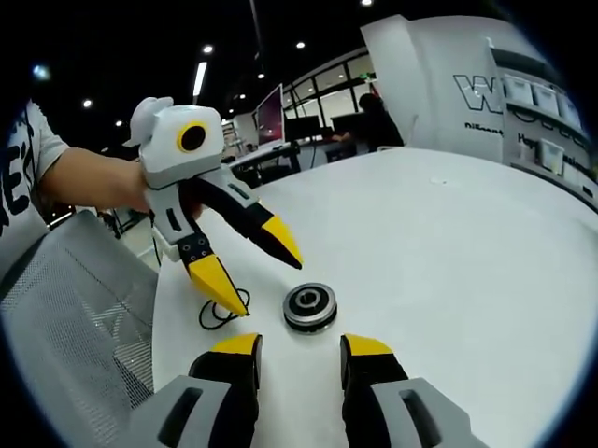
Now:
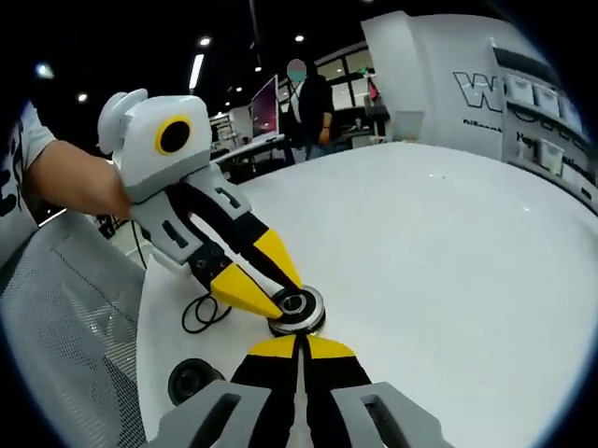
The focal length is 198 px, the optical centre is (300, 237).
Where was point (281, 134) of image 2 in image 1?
[287, 142]
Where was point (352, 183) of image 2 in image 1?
[358, 188]
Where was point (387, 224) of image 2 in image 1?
[392, 225]
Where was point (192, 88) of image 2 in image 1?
[195, 95]
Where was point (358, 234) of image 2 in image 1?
[365, 235]
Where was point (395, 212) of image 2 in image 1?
[399, 214]
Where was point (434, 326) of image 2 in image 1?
[437, 315]
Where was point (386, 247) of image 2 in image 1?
[391, 246]
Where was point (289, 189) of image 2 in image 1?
[297, 195]
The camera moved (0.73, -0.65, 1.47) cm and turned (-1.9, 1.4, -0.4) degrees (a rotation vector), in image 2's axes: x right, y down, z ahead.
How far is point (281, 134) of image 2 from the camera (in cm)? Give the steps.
Match in image 1: (287, 142)
Lens distortion: too large to triangulate
Estimated depth ≈ 59.3 cm
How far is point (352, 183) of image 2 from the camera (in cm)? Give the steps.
Match in image 1: (358, 188)
Lens distortion: small
With the camera's turn undone = (358, 188) rotated by (1.9, -1.4, 0.4) degrees = (354, 182)
Parallax in x = 354 − 352 = 2 px, too small to triangulate
Estimated depth ≈ 37.5 cm
